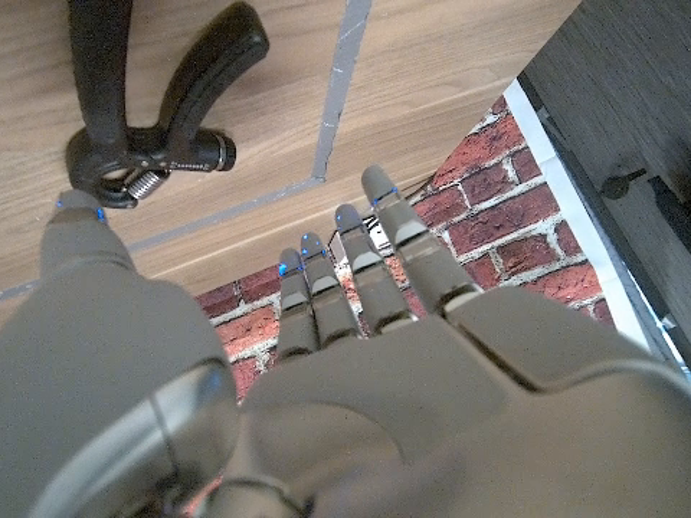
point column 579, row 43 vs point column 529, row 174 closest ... Point column 529, row 174.
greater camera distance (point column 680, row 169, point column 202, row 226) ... Point column 680, row 169.
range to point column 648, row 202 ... 52.7 inches.
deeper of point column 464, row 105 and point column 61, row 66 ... Point column 464, row 105.
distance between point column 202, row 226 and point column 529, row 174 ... 23.2 inches.
